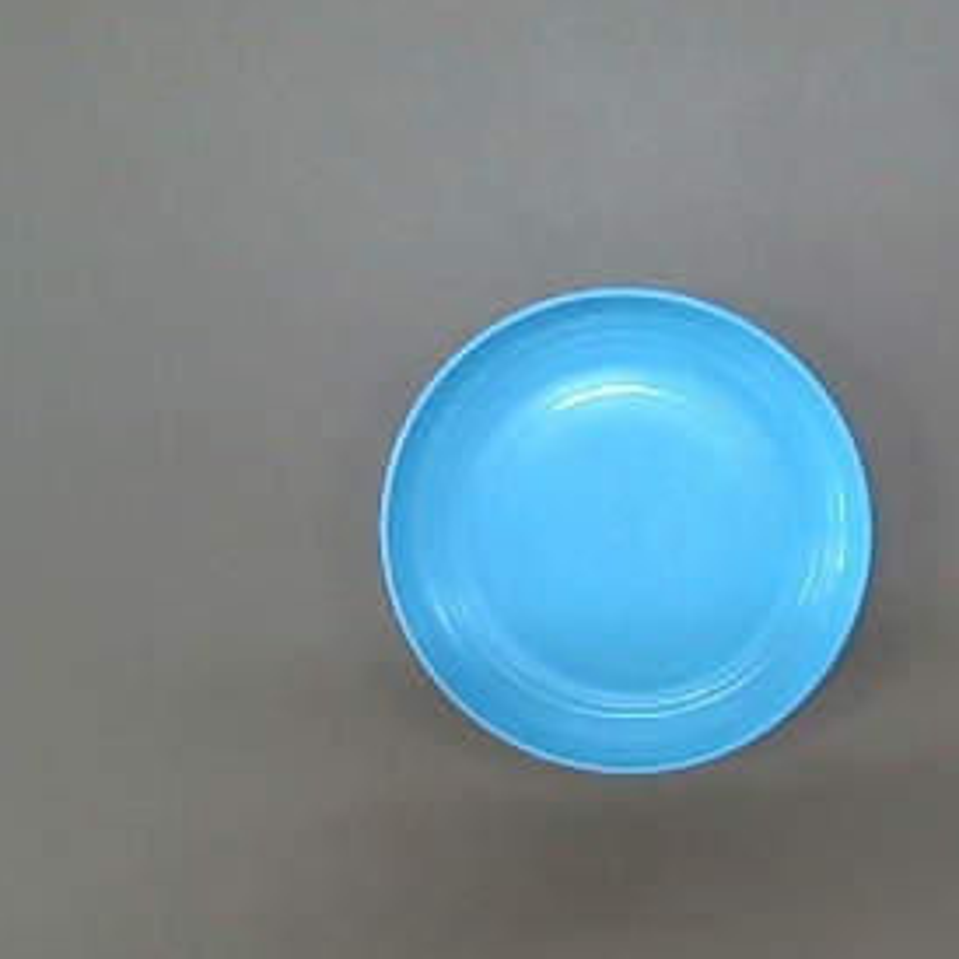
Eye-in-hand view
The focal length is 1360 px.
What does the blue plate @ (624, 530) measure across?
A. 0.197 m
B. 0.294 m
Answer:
A.
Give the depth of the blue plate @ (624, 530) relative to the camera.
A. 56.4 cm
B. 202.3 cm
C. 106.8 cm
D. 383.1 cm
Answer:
A.
